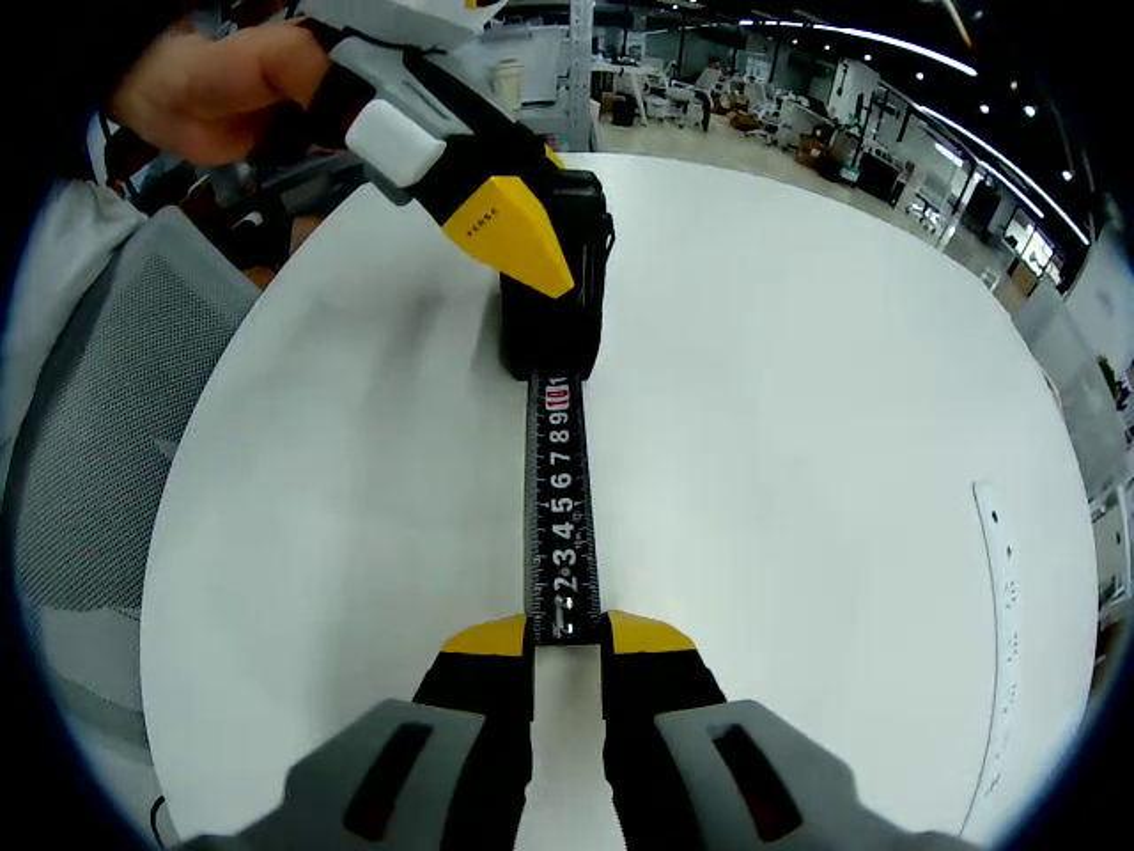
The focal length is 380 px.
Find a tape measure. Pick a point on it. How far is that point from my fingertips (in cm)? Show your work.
Where the fingertips would meet: at (585, 608), depth ≈ 12.5 cm
Tape measure: at (564, 607), depth ≈ 11.4 cm
Ahead = object depth - fingertip depth = 11.4 - 12.5 = -1.1 cm
Right of the fingertips ≈ -0.7 cm
Down from the fingertips ≈ -0.6 cm
Distance = √(ahead² + right² + down²) = √((-1.1)² + (-0.7)² + (-0.6)²) = 1.4 cm
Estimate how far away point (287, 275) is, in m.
0.249
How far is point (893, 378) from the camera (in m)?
0.192
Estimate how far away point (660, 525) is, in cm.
14.5
